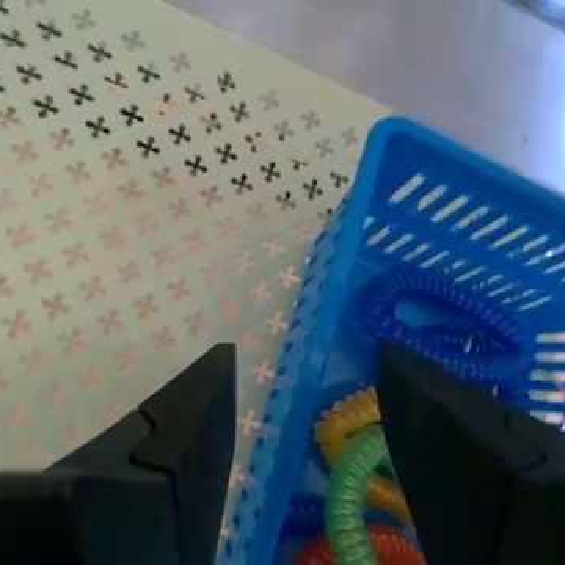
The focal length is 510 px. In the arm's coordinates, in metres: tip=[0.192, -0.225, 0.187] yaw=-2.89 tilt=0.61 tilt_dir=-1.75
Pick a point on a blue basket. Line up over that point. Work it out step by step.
Blue basket: pixel (518, 338)
Going straight down, the gripper lands at: (259, 371)
Error right in the image ~ 0.095 m
Error up in the image ~ 0.012 m
Image right, in the arm's axes = (cos(yaw), sin(yaw)) = (cos(-2.89), sin(-2.89)) = (-0.969, -0.249)
Image up, in the arm's axes = (-sin(yaw), cos(yaw)) = (0.249, -0.969)
Move = error right * image right + error up * image up = 0.095 * (-0.969, -0.249) + 0.012 * (0.249, -0.969) = (-0.089, -0.035) m
Goal = tip + move = (0.192, -0.225) + (-0.089, -0.035) = (0.103, -0.260) m
Length of the move = sqrt((-0.089)**2 + (-0.035)**2) = 0.096 m
Lined up already (within 0.02 m)? 0.096 >= 0.02, so no
